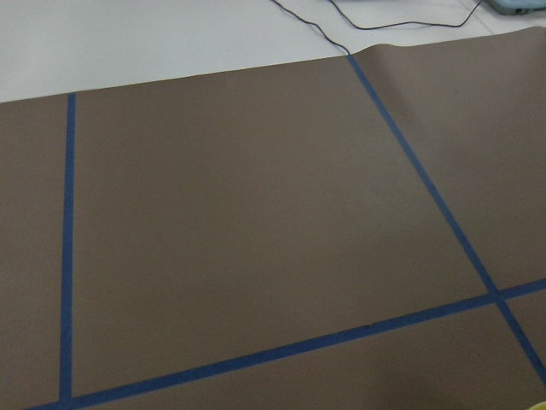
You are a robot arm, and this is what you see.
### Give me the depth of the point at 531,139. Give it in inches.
18.6 in

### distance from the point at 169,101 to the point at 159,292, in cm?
24.8 cm

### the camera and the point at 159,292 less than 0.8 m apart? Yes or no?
yes

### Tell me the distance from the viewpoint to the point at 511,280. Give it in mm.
378 mm

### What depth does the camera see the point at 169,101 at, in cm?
49.5 cm

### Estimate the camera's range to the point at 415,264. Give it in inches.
15.2 in

